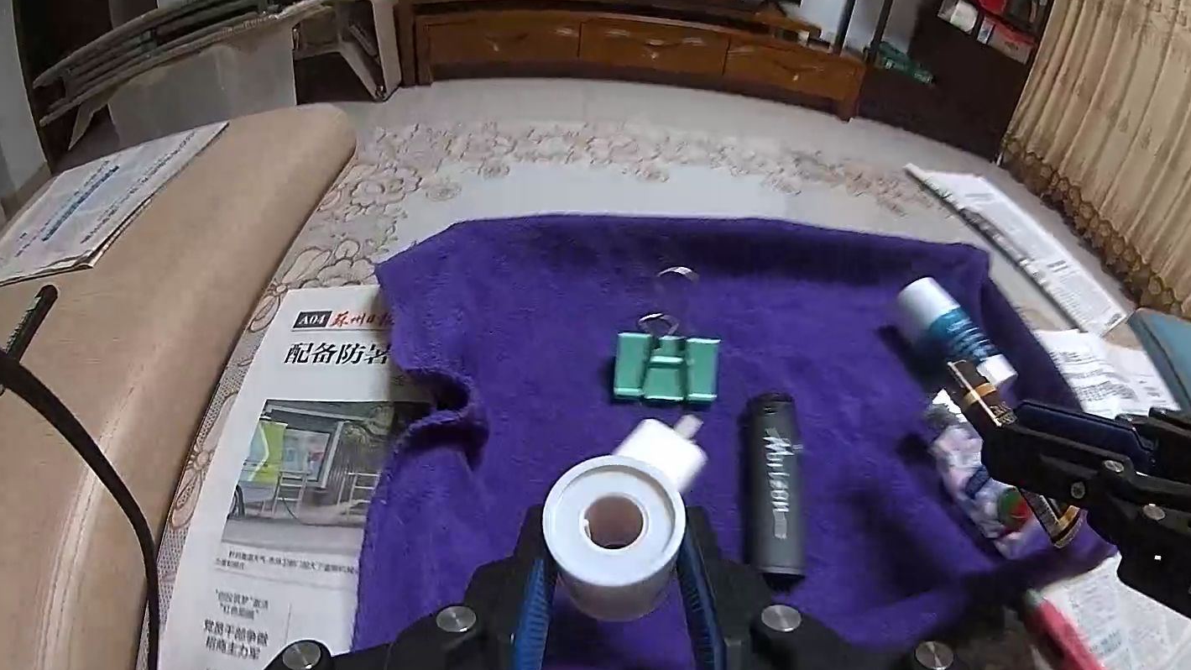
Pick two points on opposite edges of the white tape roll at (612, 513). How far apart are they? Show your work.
True size ≈ 2.7 cm
Opposite edges: (545, 537), (682, 537)
Size in the image = 682 - 545 = 137 px
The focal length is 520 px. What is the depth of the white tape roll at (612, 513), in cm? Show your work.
Depth = focal length × true size / size in the image = 520 × 2.7 / 137 = 10.2 cm
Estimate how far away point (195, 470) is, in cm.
16.9
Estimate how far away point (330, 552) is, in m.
0.16
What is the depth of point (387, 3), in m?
1.30
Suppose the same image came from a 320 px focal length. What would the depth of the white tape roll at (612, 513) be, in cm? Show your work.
Depth = focal length × true size / size in the image = 320 × 2.7 / 137 = 6.3 cm
